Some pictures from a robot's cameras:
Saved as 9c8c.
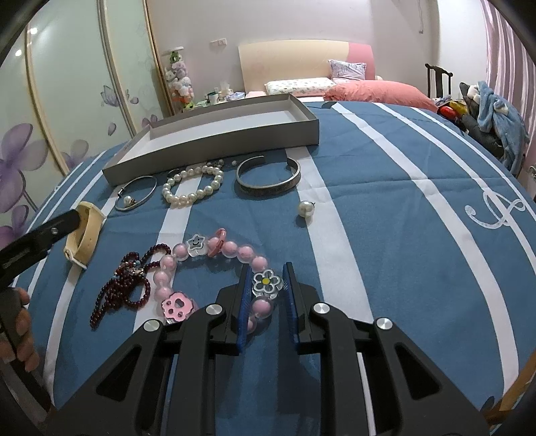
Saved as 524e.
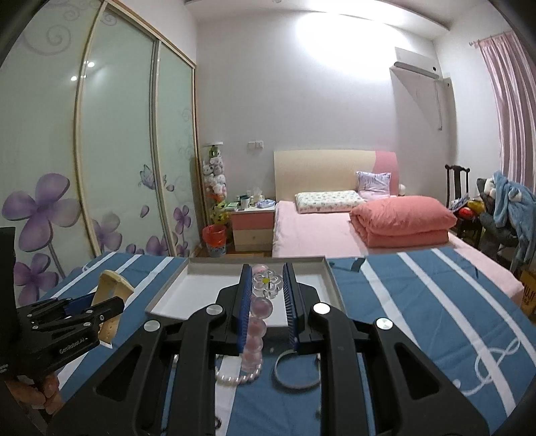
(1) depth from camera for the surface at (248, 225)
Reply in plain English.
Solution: Looks like 2.103 m.
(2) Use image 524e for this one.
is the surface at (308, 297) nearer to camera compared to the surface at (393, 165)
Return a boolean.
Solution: true
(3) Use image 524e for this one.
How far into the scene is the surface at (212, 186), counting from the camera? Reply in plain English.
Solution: Roughly 2.160 m.
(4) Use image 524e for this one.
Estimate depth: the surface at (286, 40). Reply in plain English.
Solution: 1.799 m.
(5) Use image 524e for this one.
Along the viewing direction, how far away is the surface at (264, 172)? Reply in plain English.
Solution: Estimated at 2.279 m.
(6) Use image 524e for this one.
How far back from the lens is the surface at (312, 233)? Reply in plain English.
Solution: About 1.431 m from the camera.
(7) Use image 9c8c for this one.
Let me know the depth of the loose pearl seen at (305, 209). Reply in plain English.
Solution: The loose pearl seen at (305, 209) sits about 0.158 m away.
